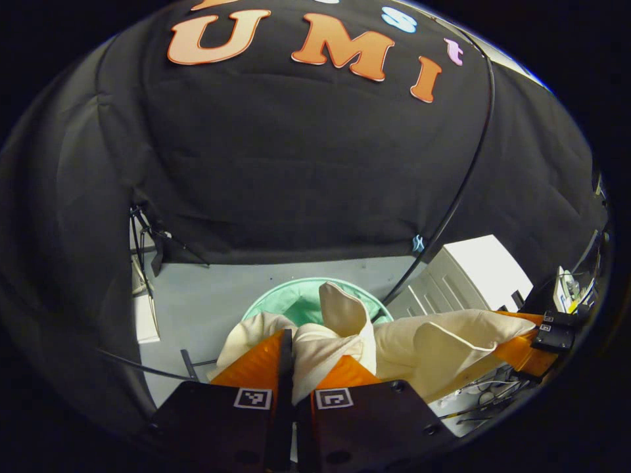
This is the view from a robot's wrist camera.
Q1. Which one is more distant from the lens: point [374, 179] or point [300, 272]?
A1. point [300, 272]

Q2. the depth at point [429, 212]? (Unit: meters)
A2. 1.33

Q3. Quick check: how far is point [300, 272] from point [393, 284]? (Unit: meters)
A3. 0.62

Q4. I'm trying to figure out if point [336, 266] or point [161, 109] is closer to the camera. Which?
A4. point [161, 109]

Q5. Is point [393, 284] or is point [438, 105] the farther one from the camera?
A5. point [393, 284]

